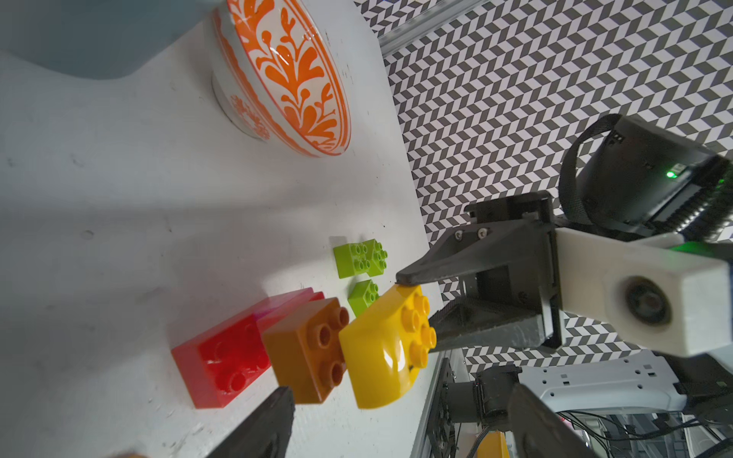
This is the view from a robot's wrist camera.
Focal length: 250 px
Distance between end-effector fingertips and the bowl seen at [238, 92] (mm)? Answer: 168 millimetres
